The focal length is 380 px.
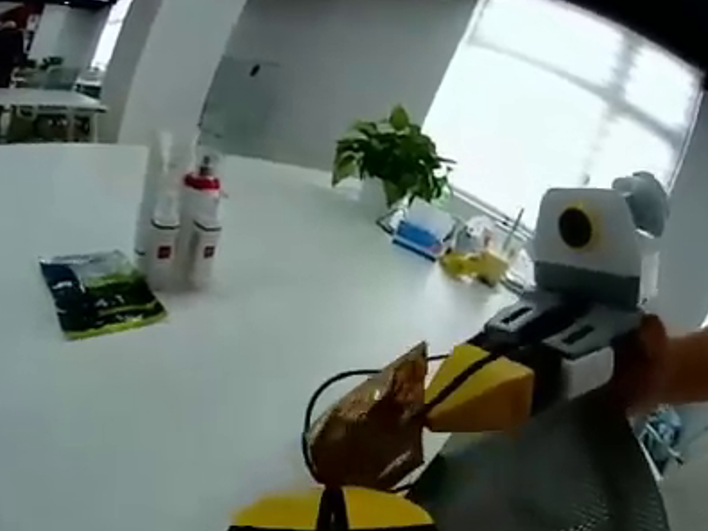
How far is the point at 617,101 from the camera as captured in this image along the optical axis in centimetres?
191.0

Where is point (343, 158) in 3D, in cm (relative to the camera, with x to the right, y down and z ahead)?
(-3.3, -36.5, 125.9)

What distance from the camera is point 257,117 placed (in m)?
3.11

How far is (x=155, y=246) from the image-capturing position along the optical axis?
0.37 m

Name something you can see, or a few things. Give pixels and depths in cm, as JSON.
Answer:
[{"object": "flat green packet", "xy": [101, 295], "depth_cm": 33.1}, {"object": "brown packet", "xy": [373, 424], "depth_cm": 13.1}]

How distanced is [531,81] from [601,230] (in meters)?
2.61

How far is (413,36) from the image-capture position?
247.5 cm

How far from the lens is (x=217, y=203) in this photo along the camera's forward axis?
402 millimetres

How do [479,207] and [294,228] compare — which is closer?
[294,228]

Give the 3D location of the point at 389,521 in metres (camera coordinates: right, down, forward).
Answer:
(0.010, 0.064, 0.079)

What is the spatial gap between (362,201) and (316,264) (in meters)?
0.66

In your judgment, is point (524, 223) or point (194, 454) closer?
point (194, 454)

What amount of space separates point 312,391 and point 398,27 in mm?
2958

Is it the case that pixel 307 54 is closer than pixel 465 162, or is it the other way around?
pixel 465 162

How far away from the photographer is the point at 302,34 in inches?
112.36

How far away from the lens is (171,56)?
7.241 ft

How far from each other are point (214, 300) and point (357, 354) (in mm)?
180

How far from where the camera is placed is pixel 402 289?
707 mm
